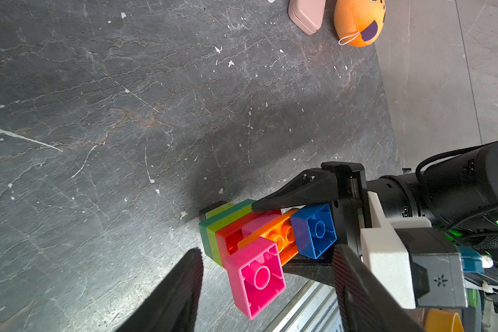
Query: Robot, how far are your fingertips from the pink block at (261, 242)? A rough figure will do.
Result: The straight-line distance between the gripper tips and the pink block at (261, 242) is 6 cm.
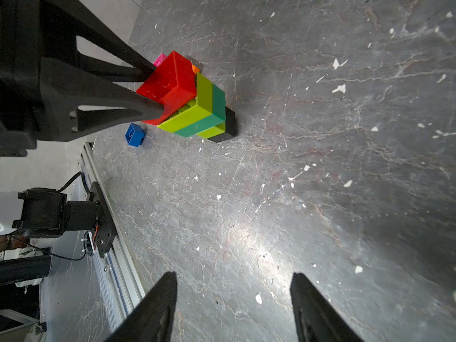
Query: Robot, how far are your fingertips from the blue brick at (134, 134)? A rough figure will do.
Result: The straight-line distance between the gripper tips and the blue brick at (134, 134) is 37 cm.
